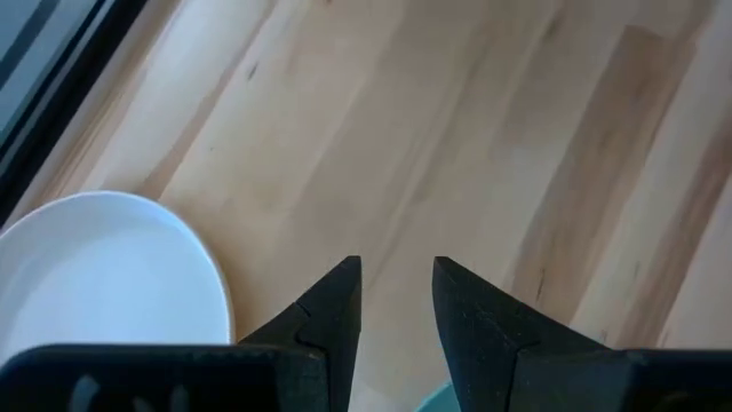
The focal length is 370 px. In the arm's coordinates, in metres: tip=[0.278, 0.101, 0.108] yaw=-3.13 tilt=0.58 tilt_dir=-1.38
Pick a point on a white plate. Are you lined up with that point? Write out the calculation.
White plate: pixel (112, 279)
Spot straight below the gripper: (410, 282)
Gap right in the picture ≈ -0.196 m
Gap up in the picture ≈ 0.003 m
Picture right, in the arm's axes = (cos(yaw), sin(yaw)) = (cos(-3.13), sin(-3.13)) = (-1.000, -0.012)
Picture up, in the arm's axes = (-sin(yaw), cos(yaw)) = (0.012, -1.000)
Move = gap right × picture right + gap up × picture up = -0.196 × (-1.000, -0.012) + 0.003 × (0.012, -1.000) = (0.196, -0.001) m
New position = tip + move = (0.278, 0.101) + (0.196, -0.001) = (0.474, 0.100) m
Distance to move = √(0.196² + (-0.001)²) = 0.196 m
Lined up (within 0.02 m)? 0.196 ≥ 0.02, so no
